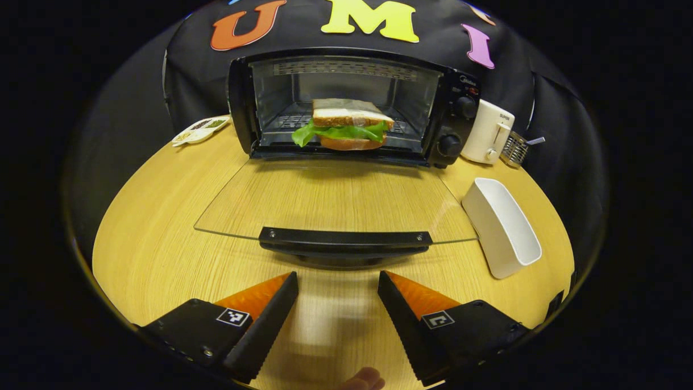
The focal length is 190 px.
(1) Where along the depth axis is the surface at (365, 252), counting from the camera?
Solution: Roughly 0.140 m.
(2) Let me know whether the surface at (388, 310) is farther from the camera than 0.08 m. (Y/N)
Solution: Y.
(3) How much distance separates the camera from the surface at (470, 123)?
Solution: Estimated at 0.186 m.
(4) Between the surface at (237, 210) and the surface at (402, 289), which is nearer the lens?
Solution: It looks like the surface at (402, 289) is nearer.
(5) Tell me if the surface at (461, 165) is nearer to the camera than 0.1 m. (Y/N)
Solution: N.
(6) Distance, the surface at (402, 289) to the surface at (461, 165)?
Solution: About 0.312 m apart.
